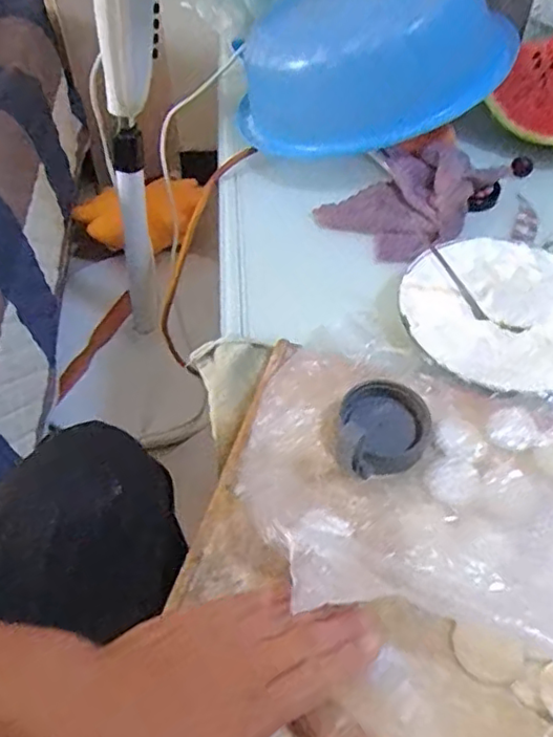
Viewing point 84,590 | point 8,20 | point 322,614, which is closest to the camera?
point 322,614

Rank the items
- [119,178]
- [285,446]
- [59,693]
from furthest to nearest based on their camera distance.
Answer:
[119,178]
[285,446]
[59,693]

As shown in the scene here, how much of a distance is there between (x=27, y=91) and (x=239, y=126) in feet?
1.468

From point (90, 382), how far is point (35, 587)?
0.753 metres

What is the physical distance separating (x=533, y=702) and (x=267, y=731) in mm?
164

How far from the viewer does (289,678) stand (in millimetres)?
390

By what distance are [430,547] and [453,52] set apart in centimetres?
56.0

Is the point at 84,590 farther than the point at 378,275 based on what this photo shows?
No

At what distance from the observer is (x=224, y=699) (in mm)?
375

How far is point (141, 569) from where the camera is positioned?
0.488 metres

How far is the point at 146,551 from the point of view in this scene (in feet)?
1.606

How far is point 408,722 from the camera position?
408 mm

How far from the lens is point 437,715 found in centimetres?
41.0

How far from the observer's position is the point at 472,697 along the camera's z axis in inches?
16.34

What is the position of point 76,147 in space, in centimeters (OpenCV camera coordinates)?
(-43.1, -47.6, 135.5)

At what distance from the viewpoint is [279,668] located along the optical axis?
15.48 inches

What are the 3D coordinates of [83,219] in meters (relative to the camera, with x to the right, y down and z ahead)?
(-0.402, -0.311, 1.324)

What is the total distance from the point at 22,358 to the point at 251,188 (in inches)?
16.30

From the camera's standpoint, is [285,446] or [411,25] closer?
[285,446]

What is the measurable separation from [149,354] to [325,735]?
87.0 centimetres

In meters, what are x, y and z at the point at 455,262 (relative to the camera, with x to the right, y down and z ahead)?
(0.180, -0.107, 0.651)

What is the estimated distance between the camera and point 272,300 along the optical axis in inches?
27.73
